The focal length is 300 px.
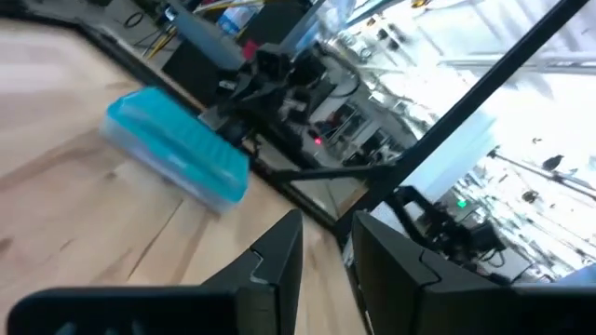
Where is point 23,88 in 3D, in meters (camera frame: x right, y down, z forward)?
(-0.348, -0.103, 0.375)

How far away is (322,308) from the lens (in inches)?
18.74

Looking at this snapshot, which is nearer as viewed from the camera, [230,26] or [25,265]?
[25,265]

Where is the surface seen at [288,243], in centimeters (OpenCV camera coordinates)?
(-0.3, 1.9, 7.8)

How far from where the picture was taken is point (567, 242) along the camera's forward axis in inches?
156.18

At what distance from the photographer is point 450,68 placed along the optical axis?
14.313 ft

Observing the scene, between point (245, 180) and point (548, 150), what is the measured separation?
496.2 centimetres

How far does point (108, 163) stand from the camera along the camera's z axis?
1.258 ft

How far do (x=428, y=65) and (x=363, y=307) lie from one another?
462.0 centimetres

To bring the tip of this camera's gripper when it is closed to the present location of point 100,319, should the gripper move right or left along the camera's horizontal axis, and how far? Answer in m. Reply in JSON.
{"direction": "left", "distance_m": 0.034}

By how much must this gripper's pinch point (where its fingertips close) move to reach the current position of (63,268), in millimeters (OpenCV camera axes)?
(-198, 59, 128)

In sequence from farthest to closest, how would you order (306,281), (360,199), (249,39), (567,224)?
(567,224) → (249,39) → (360,199) → (306,281)

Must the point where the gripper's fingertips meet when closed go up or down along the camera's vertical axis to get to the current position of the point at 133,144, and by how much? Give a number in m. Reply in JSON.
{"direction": "up", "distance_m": 0.056}

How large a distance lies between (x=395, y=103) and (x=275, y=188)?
4.223 metres

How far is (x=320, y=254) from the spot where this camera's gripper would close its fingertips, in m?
0.547

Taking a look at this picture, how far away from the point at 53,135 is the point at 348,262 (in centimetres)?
59.4

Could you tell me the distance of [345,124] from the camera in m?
4.527

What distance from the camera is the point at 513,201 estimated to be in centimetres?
421.6

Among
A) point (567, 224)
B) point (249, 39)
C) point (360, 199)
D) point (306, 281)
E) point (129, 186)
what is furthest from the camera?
point (567, 224)

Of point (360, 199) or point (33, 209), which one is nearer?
point (33, 209)

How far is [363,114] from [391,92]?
1.862 ft

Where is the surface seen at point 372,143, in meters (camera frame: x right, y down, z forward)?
(1.058, -0.403, 4.467)

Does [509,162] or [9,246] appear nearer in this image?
[9,246]

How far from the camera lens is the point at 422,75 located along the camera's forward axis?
447.2 centimetres

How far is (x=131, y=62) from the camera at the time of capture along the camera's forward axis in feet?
2.135

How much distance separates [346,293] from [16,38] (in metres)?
0.690

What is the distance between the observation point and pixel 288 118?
0.569 m
